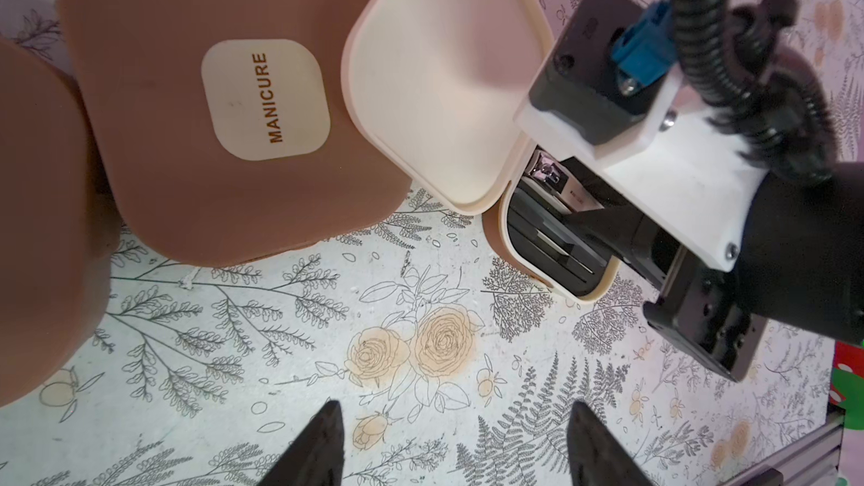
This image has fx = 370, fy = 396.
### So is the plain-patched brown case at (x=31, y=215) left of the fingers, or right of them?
Left

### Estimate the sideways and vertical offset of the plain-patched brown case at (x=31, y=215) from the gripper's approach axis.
12.6 centimeters to the left / 3.7 centimeters up

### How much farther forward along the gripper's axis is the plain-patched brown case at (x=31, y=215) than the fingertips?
3.3 centimeters

